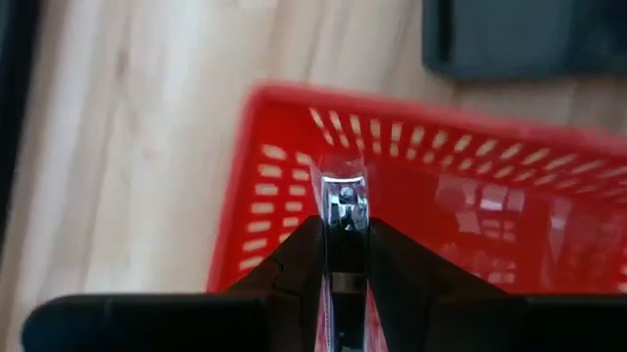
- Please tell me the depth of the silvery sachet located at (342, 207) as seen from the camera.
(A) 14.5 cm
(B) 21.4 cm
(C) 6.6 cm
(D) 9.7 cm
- (D)
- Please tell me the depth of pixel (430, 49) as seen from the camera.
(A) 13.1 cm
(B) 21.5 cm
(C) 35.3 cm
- (A)
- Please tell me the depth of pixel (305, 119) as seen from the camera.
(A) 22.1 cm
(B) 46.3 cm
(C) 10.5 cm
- (C)
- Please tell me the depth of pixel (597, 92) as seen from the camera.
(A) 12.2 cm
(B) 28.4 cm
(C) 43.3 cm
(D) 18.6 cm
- (A)
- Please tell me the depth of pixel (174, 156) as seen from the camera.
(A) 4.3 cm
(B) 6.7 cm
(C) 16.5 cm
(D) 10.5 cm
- (C)
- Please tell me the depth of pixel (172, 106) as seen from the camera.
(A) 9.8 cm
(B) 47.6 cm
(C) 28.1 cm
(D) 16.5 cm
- (D)
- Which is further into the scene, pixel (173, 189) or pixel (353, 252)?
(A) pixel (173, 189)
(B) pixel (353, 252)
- (A)
